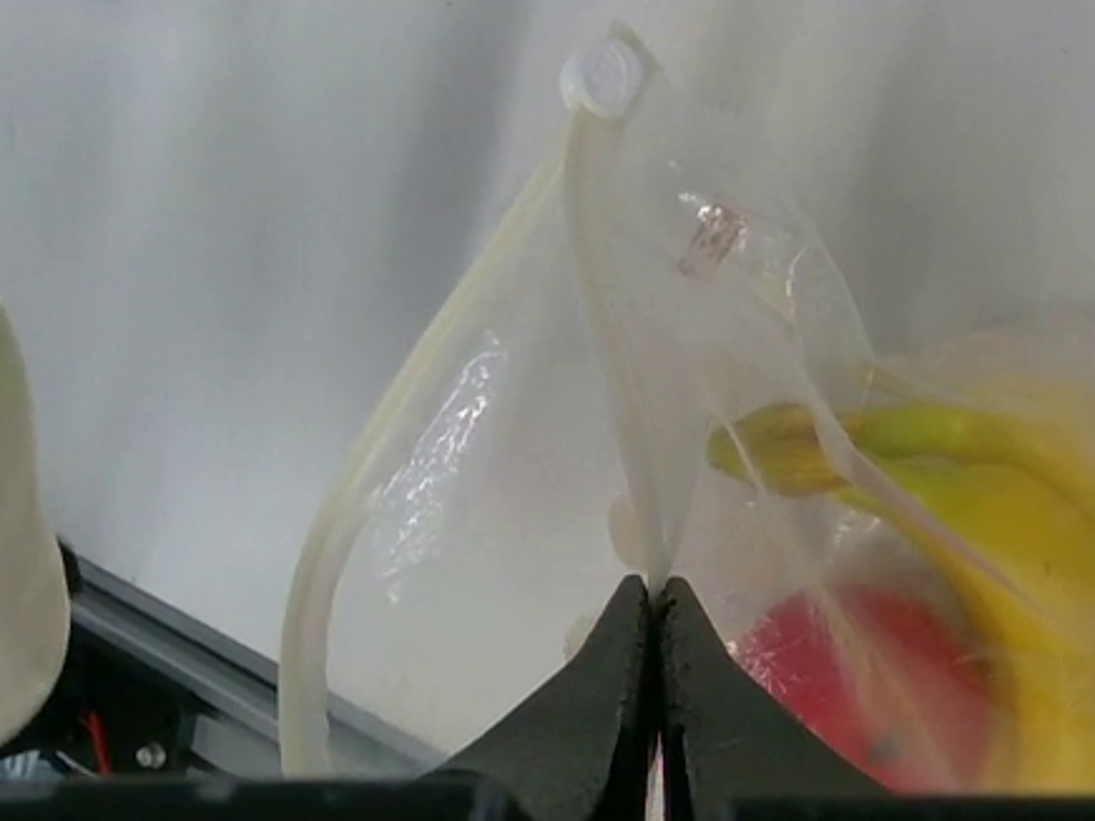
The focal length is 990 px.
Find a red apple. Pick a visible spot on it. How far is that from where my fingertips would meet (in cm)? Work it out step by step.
Where the fingertips would meet: pixel (648, 649), depth ≈ 14.9 cm
Red apple: pixel (892, 696), depth ≈ 32.1 cm
Ahead = object depth − fingertip depth = 32.1 − 14.9 = 17.2 cm
Right of the fingertips ≈ 7.8 cm
Down from the fingertips ≈ 3.5 cm
Distance = √(ahead² + right² + down²) = √(17.2² + 7.8² + 3.5²) = 19.2 cm
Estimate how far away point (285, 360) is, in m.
0.438
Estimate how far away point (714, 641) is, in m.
0.133
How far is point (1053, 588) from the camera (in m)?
0.299
